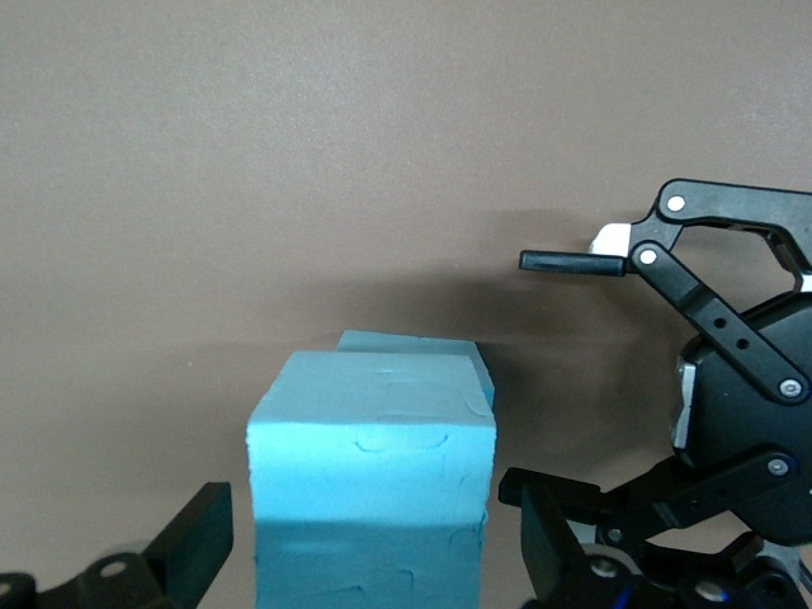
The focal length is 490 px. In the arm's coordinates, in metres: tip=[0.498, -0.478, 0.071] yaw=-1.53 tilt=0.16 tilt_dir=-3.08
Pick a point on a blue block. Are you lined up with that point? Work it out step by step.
Blue block: at (371, 444)
Spot straight below the gripper: (379, 495)
Offset right in the image ≈ 0.002 m
Offset up in the image ≈ 0.039 m
Image right, in the arm's axes = (cos(yaw), sin(yaw)) = (cos(-1.53), sin(-1.53)) = (0.041, -0.999)
Image up, in the arm's axes = (-sin(yaw), cos(yaw)) = (0.999, 0.041)
Move = offset right * image right + offset up * image up = 0.002 * (0.041, -0.999) + 0.039 * (0.999, 0.041) = (0.039, 0.000) m
New position = tip + move = (0.498, -0.478) + (0.039, 0.000) = (0.537, -0.478) m
Length of the move = sqrt(0.039^2 + 0.000^2) = 0.039 m
Lined up (within 0.02 m)? 0.039 >= 0.02, so no
